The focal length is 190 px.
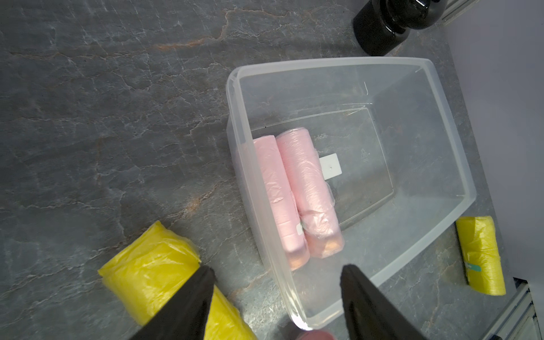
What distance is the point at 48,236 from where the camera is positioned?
0.508ft

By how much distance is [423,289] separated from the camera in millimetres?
322

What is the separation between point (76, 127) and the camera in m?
0.172

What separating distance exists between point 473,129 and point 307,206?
0.586 metres

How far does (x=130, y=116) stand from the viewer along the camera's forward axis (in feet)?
0.625

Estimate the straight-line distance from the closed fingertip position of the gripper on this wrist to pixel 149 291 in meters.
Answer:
0.105

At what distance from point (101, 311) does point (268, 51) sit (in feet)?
1.053

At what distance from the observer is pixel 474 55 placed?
1.583 feet

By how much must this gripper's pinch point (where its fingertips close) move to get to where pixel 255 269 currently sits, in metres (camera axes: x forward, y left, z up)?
(0.121, 0.021, -0.058)

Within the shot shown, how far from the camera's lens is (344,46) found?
0.338 m

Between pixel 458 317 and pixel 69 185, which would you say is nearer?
pixel 69 185

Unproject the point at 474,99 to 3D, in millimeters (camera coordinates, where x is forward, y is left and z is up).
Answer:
(491, -516, 164)

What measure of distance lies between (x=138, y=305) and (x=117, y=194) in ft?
0.307

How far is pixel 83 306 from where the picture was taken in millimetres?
156

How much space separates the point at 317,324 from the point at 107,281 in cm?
15.2

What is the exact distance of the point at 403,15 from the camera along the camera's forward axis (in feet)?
0.964

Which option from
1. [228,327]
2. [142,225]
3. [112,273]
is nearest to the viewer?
[112,273]

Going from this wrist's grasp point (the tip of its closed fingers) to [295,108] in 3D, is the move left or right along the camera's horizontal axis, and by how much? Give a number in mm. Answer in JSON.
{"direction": "right", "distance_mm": 28}

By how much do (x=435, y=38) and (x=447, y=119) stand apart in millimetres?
394

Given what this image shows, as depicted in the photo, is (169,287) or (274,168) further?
(274,168)

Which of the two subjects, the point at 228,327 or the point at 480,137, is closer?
the point at 228,327

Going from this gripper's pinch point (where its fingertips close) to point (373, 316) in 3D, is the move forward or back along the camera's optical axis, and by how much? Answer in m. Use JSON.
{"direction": "back", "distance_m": 0.029}

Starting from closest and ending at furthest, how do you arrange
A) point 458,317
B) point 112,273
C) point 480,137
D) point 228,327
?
point 112,273 → point 228,327 → point 458,317 → point 480,137

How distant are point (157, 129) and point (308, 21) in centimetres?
28.2

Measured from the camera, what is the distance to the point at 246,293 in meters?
0.209

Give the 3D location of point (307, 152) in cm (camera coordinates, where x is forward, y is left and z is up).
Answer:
(21.2, -3.7, 1.6)

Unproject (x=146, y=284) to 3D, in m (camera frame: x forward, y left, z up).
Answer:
(0.137, 0.092, -0.079)
